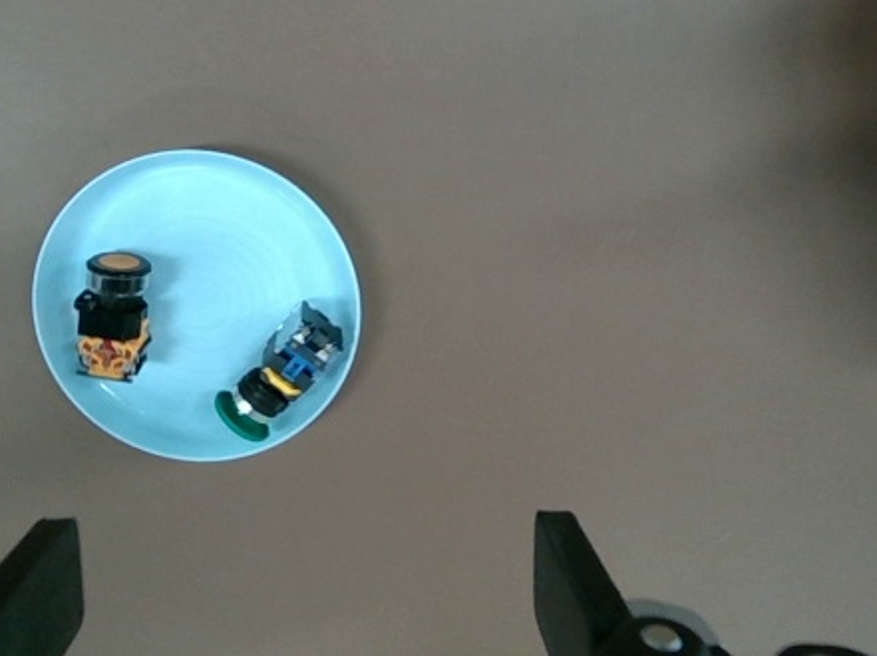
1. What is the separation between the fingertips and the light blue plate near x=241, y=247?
29.1 centimeters
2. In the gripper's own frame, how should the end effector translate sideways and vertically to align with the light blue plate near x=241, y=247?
5.8 centimeters left / 3.4 centimeters up
